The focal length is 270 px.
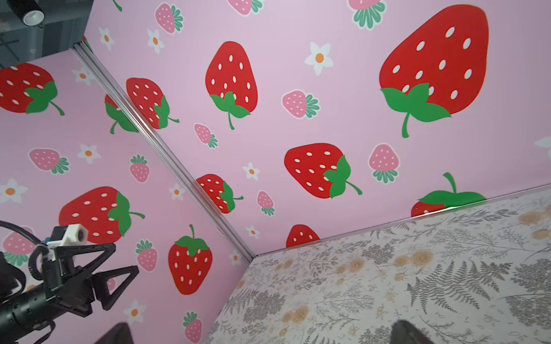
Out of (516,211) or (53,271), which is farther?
(516,211)

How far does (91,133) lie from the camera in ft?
2.780

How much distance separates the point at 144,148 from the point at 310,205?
62.8 cm

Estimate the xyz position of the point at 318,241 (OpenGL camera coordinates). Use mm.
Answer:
(137, -215, -861)

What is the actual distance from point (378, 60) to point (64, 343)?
0.964 metres

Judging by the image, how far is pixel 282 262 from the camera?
2.853 ft

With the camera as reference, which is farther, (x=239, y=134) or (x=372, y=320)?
(x=239, y=134)

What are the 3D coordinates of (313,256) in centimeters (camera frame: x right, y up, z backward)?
(10.9, -23.6, -77.9)

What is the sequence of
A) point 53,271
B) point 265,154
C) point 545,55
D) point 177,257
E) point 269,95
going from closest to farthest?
point 53,271 < point 545,55 < point 269,95 < point 265,154 < point 177,257

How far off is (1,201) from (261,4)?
2.587ft

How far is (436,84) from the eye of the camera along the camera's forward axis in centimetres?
52.1

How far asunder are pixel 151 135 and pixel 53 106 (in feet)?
0.948

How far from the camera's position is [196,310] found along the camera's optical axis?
879 mm

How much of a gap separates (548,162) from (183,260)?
0.960 m

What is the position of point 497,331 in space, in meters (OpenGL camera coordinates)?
(0.296, -0.200, -0.360)

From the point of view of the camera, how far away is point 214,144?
0.873 metres

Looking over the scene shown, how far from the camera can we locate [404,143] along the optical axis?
1.970ft

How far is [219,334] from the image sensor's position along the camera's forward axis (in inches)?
30.27

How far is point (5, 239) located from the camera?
24.56 inches

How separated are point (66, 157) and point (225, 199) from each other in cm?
51.4

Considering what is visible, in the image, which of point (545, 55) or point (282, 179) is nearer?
point (545, 55)

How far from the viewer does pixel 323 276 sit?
2.229ft

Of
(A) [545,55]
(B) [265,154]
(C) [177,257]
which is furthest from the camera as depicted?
(C) [177,257]
